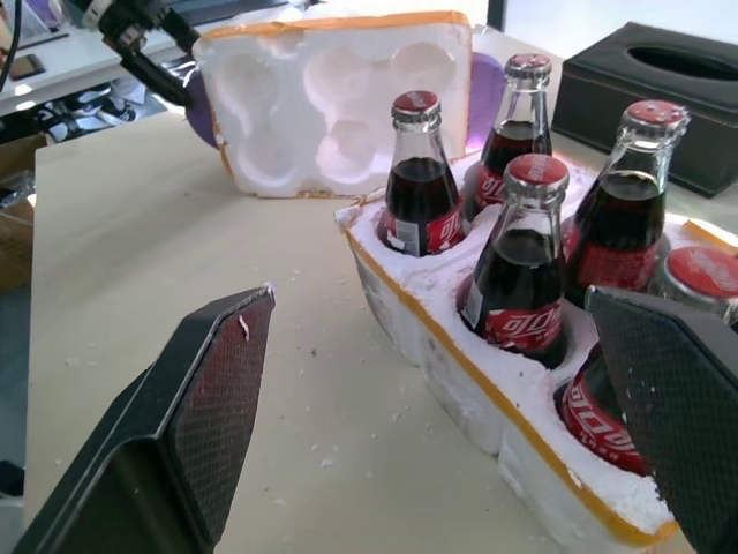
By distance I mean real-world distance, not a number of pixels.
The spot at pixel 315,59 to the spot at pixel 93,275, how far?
31.0 cm
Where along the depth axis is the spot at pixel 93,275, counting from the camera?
46.7 cm
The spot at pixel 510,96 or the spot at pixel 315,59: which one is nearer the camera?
the spot at pixel 510,96
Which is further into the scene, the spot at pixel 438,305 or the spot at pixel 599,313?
the spot at pixel 438,305
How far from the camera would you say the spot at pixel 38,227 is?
54.1 cm
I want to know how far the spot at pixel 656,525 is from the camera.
16.4 cm
